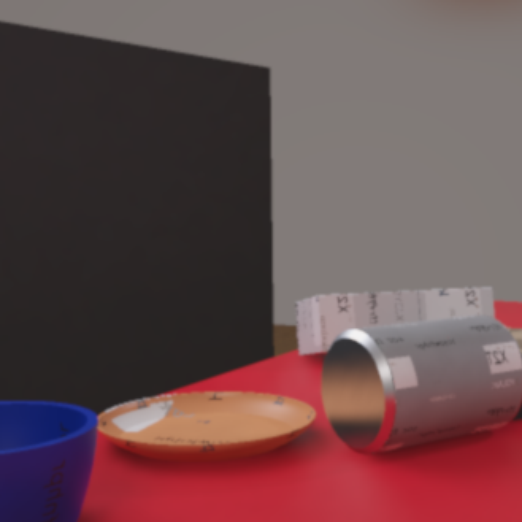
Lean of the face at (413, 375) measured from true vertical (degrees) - 22 deg
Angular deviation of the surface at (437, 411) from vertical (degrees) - 16 deg
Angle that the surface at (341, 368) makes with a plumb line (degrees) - 0 deg
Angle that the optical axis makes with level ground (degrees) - 5 deg
